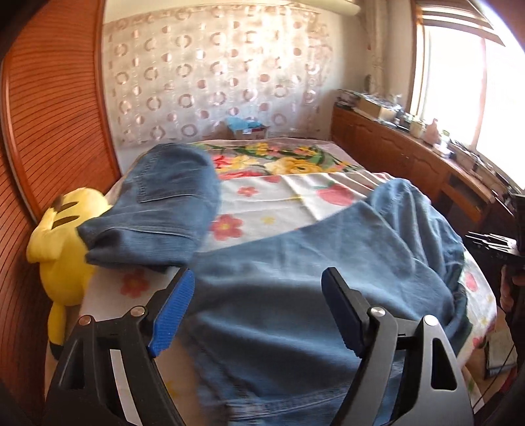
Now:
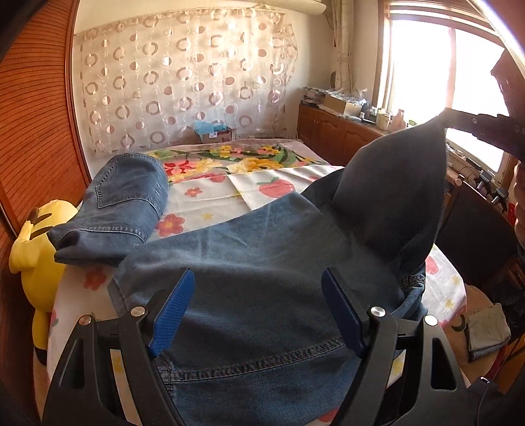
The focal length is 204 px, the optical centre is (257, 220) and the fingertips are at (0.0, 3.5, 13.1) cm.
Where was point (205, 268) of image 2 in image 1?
[289, 284]
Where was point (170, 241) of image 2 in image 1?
[242, 250]
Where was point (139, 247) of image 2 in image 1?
[205, 256]
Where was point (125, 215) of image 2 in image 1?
[179, 214]
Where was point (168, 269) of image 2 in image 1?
[248, 286]
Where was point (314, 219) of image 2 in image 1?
[383, 231]
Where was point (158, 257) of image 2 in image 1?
[230, 269]
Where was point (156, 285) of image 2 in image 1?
[233, 304]
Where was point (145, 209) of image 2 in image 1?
[200, 208]
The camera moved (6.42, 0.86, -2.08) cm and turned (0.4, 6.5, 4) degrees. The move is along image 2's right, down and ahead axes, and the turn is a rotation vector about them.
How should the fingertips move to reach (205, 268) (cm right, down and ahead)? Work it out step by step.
Same point in image 1: (289, 284)
Lens distortion: small
Corrected for the turn = (289, 284) rotated by (-0.4, -6.5, -4) degrees = (270, 283)
Shift in x = 270 - 205 = 65 px
Pixels from centre = 270 - 257 = 13 px
Depth = (focal length · move right - pixels from centre · move ahead) / shift = (204 · 6.42 - 13 · (-2.08)) / 65 = (1309.68 - (-27.04)) / 65 = 1336.72 / 65 = 20.6 cm
Right of the camera ≈ -5.5 cm
Down from the camera ≈ 5.1 cm
Offset = (right, down, depth) - fingertips = (-5.5, 5.1, 20.6) - (0.0, 3.5, 13.1) = (-5.5, 1.6, 7.5) cm
Would closing now pinch that exact spot? no
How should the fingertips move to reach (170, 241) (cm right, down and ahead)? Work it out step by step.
Same point in image 1: (242, 250)
Lens distortion: too large to triangulate
Depth by eye ≈ 22.1 cm
Right of the camera ≈ -10.2 cm
Down from the camera ≈ 2.4 cm
Offset = (right, down, depth) - fingertips = (-10.2, 2.4, 22.1) - (0.0, 3.5, 13.1) = (-10.2, -1.1, 9.0) cm
Would closing now pinch that exact spot? no
